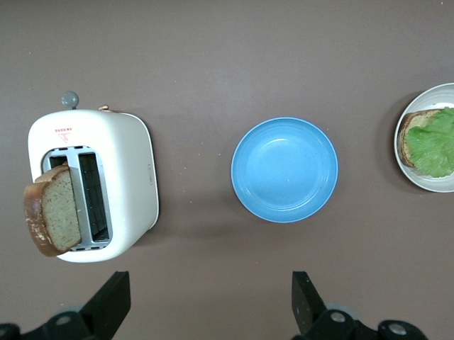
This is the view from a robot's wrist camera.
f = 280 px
To get my fingers lined up with the blue plate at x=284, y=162, which way and how far do I move sideways? right by 11.6 cm
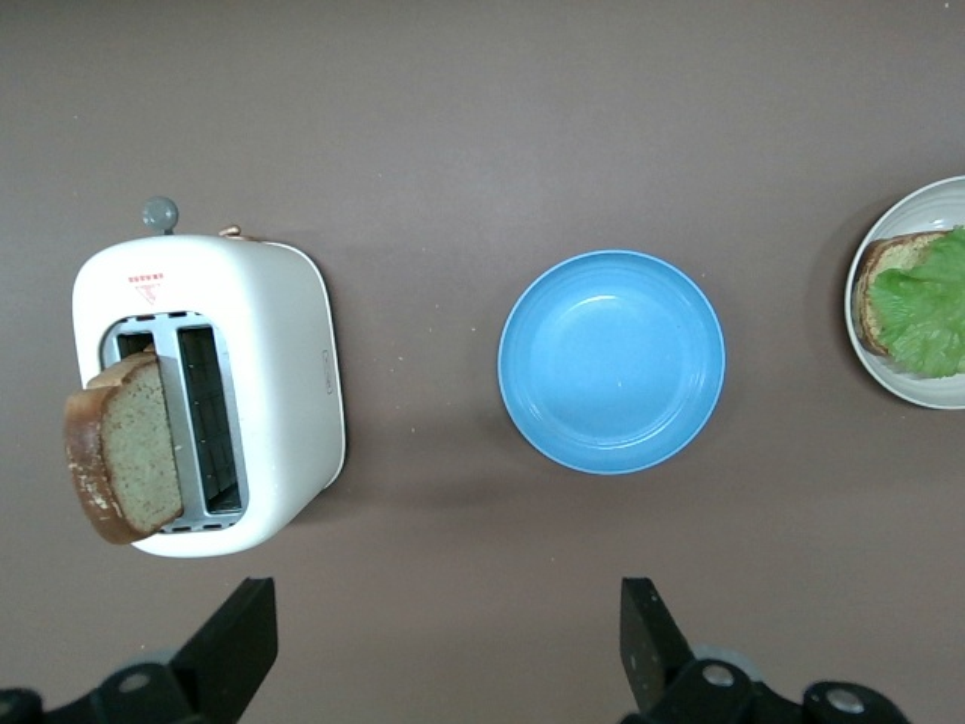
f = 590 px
To get my fingers lined up with the blue plate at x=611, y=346, which way and how far do I move sideways? right by 12.2 cm
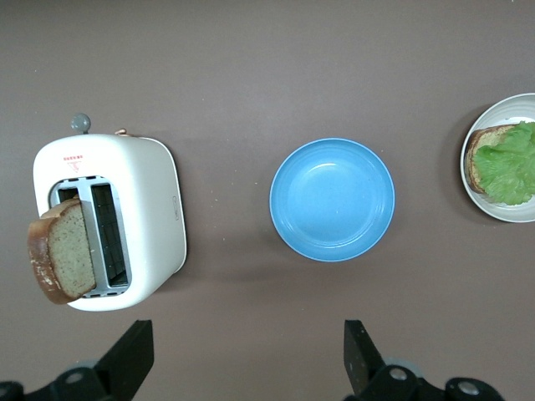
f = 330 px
To get my fingers lined up with the blue plate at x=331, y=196, which way and how far do I move sideways? right by 11.0 cm
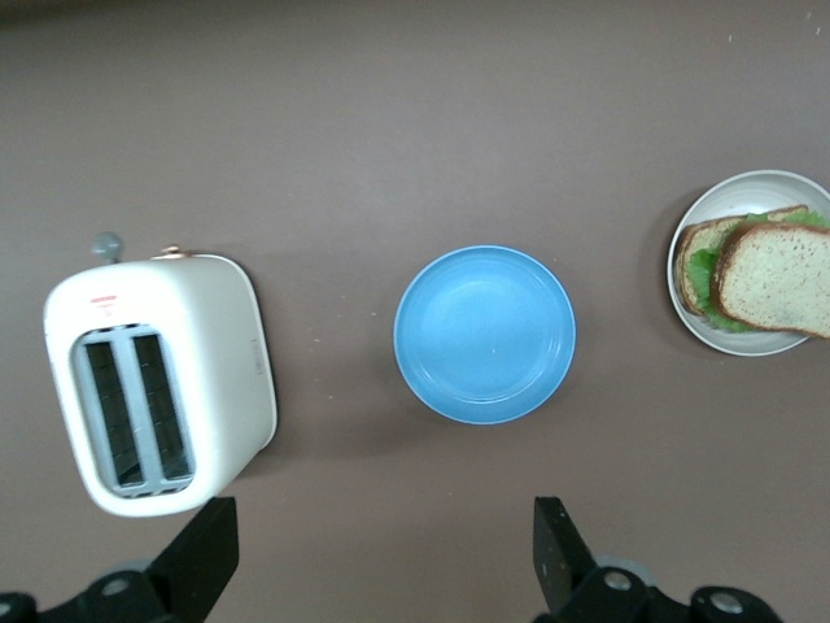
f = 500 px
To get my fingers lined up with the blue plate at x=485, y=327, which way and how far do I move sideways? right by 8.4 cm
